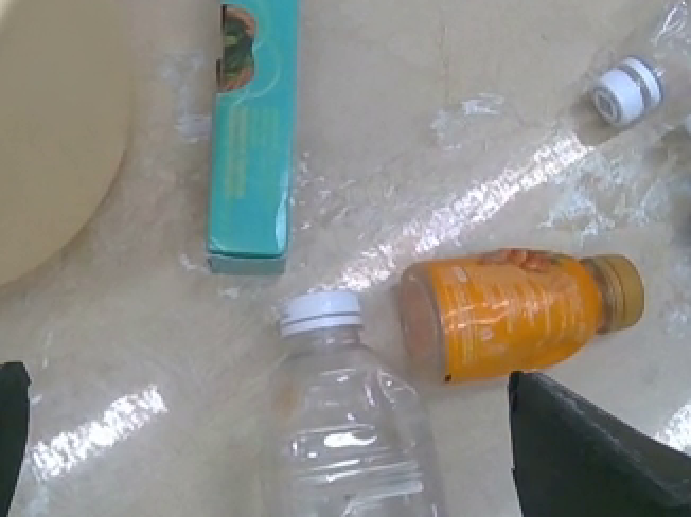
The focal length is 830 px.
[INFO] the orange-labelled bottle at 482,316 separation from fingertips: 0.254 metres
